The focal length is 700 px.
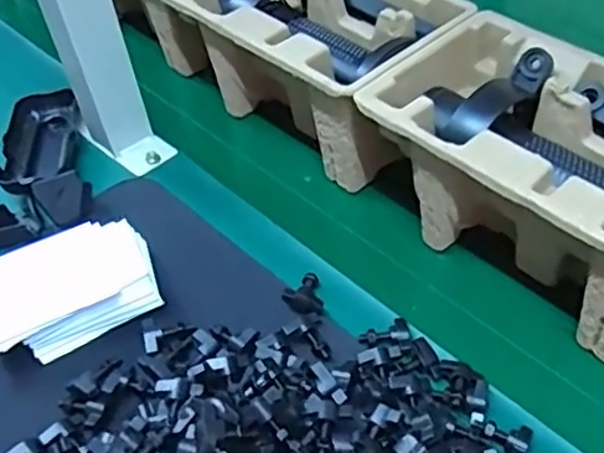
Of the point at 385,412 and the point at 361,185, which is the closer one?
the point at 385,412

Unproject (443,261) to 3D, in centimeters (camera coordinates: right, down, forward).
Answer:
(9.9, 2.4, 48.7)

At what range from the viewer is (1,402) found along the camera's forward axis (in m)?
0.460

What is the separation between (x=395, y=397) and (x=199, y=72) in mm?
391

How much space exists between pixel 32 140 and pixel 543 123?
0.416 meters

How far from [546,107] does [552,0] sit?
48.2 centimetres

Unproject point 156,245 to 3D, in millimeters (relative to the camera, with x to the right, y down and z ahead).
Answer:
(-104, 13, 517)

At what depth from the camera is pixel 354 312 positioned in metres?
0.454

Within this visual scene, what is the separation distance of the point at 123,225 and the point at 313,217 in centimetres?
14.1

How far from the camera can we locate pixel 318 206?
0.542m

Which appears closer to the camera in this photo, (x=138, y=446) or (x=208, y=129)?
(x=138, y=446)

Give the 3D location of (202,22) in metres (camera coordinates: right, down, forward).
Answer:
(-0.077, -0.158, 0.542)

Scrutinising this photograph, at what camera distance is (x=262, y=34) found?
508 millimetres

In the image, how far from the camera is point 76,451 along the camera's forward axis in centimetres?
39.2

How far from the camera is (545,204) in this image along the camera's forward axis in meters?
0.370

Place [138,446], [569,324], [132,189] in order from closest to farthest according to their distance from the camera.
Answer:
[138,446] < [569,324] < [132,189]

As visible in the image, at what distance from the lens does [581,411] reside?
41.3 centimetres

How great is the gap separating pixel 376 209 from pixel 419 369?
5.86 inches

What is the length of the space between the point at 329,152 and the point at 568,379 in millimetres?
230

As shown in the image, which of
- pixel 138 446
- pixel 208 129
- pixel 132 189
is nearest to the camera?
pixel 138 446

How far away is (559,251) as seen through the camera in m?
0.432

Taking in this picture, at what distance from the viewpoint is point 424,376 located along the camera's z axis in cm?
41.4

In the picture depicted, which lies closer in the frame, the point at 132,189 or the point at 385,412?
the point at 385,412
